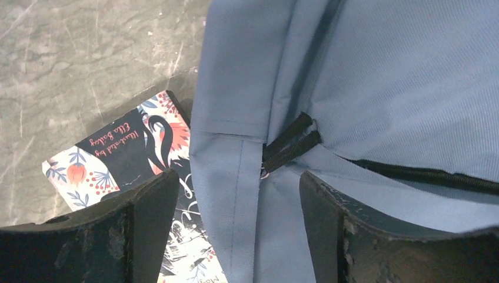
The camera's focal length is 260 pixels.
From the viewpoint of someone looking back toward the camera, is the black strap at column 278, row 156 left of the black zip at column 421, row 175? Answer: No.
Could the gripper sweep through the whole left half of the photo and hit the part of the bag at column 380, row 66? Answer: No.
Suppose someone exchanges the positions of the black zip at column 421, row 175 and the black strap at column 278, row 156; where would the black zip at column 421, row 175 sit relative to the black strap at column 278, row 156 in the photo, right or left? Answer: Left.
